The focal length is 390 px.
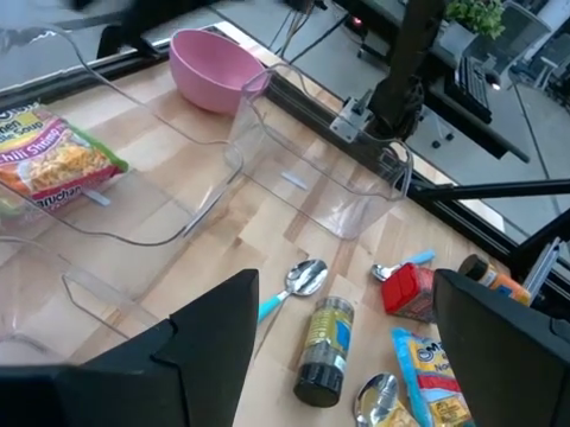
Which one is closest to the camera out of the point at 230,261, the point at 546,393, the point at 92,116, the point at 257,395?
the point at 546,393

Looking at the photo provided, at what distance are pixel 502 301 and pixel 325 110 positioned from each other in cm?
69.2

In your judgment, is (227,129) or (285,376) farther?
(227,129)

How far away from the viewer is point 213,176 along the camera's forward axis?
0.517 m

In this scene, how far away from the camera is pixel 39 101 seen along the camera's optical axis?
461mm

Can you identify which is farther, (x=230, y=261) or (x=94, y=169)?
(x=230, y=261)

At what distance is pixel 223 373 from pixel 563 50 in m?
5.757

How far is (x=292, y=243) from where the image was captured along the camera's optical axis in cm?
50.0

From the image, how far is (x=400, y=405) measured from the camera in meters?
0.371

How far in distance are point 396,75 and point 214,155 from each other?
29.8 cm

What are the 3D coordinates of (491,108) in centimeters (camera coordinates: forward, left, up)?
(115.6, -64.6, 33.0)

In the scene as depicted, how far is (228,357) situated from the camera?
80mm

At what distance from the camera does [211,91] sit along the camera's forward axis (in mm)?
550

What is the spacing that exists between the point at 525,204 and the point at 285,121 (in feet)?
10.492

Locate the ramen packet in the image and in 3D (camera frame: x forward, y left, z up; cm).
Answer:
(33, 151), at (36.8, 22.9, 5.7)

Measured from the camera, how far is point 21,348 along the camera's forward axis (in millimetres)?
303

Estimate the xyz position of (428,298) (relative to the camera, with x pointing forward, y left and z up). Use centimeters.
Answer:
(46.3, -17.8, -10.5)

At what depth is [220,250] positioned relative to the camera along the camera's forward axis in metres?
0.442
